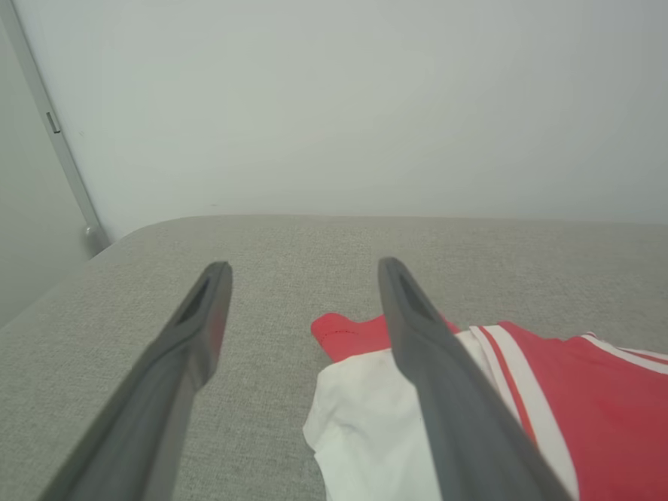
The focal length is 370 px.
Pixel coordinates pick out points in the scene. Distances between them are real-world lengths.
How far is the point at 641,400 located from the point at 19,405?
1.309 ft

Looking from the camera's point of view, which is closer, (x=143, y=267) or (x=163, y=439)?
(x=163, y=439)

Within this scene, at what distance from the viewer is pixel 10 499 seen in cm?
19.9

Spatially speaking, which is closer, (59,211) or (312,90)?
(312,90)

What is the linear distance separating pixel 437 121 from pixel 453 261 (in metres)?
0.297

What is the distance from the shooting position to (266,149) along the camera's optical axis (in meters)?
0.606

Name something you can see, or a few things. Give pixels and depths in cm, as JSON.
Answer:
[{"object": "thin grey metal strip", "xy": [46, 120], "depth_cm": 60.8}, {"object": "plain pale wall", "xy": [415, 98], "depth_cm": 53.5}]

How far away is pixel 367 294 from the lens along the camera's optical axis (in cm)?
30.8

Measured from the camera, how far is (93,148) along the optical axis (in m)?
0.652

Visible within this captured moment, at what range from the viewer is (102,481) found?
5.2 centimetres

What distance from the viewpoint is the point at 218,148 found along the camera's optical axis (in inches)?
24.36

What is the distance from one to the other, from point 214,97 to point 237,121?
5.0cm

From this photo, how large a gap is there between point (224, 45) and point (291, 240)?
334 mm

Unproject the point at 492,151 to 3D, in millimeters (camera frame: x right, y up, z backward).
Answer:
(240, 149, -559)

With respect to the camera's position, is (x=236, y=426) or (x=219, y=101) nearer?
(x=236, y=426)

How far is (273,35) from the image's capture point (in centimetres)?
51.4

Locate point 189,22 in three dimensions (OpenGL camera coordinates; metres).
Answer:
(-0.208, 0.331, -0.517)

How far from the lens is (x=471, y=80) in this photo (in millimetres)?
513
